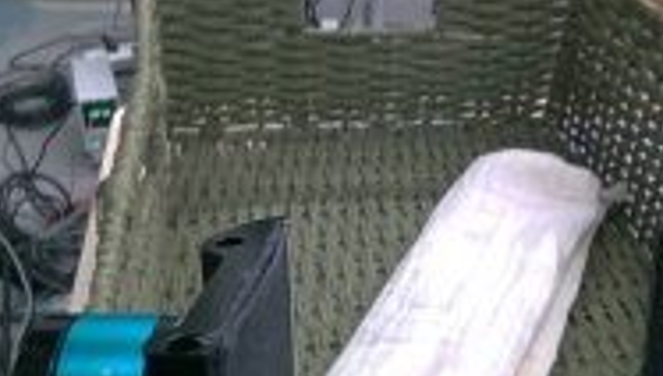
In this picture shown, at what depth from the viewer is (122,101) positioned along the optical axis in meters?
1.641

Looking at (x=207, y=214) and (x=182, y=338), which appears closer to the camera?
(x=182, y=338)

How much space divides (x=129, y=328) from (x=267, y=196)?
356mm

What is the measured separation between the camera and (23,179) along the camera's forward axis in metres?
1.630

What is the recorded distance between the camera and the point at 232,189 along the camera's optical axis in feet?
1.462

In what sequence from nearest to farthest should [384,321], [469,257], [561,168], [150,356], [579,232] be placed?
1. [150,356]
2. [384,321]
3. [469,257]
4. [579,232]
5. [561,168]

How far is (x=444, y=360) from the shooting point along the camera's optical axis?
290 millimetres

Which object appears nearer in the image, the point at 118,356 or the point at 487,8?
the point at 118,356

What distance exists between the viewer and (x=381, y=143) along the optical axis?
489 millimetres

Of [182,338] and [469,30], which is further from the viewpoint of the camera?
[469,30]

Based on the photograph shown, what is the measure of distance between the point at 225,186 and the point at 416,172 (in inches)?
4.43

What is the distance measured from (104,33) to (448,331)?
2.151 metres

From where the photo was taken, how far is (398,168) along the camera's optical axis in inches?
18.27

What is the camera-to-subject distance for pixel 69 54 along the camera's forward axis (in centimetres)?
216.3

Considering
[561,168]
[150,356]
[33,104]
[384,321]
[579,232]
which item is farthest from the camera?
[33,104]

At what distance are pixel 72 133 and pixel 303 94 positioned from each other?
4.697 feet

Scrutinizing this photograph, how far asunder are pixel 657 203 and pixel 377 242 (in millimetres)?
144

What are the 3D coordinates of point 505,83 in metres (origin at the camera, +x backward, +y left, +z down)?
(-0.497, -0.113, -0.067)

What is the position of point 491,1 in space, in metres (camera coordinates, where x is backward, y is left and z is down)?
(-0.468, -0.098, -0.112)

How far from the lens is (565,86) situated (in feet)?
1.577

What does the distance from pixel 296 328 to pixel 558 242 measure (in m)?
0.130

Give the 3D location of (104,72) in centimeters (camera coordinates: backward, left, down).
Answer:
(-170.5, 47.7, -24.2)

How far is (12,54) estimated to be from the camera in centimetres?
215.6
